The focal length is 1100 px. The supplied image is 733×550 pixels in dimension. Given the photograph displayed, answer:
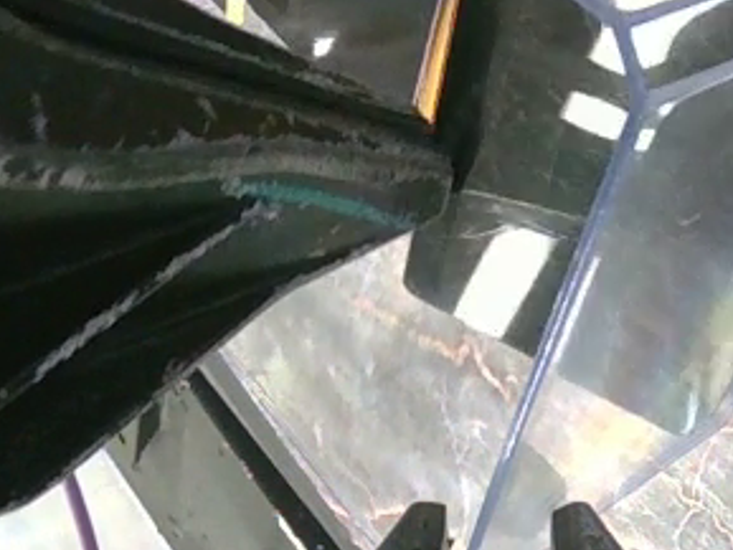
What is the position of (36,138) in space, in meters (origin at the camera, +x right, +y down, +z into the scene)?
(-0.027, -0.011, 0.097)

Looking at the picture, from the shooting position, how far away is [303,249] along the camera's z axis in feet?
0.50

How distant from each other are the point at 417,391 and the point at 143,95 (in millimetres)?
157

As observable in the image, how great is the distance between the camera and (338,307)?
27.7 cm

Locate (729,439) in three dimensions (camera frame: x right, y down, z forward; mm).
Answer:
(62, 28, 178)

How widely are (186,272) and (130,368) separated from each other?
16mm

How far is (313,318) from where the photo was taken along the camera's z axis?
29.1 cm

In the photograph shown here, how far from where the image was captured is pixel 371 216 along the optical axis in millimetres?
153

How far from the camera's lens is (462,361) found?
0.780 ft

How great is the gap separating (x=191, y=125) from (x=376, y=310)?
5.85 inches

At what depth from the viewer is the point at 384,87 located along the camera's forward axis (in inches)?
8.38

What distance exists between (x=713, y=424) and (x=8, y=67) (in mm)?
126

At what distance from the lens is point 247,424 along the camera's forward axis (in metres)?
0.36

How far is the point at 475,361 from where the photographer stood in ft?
0.77

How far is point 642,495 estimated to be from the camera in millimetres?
202

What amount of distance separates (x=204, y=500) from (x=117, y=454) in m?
0.07

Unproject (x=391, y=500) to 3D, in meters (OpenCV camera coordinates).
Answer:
(0.007, 0.061, 0.291)
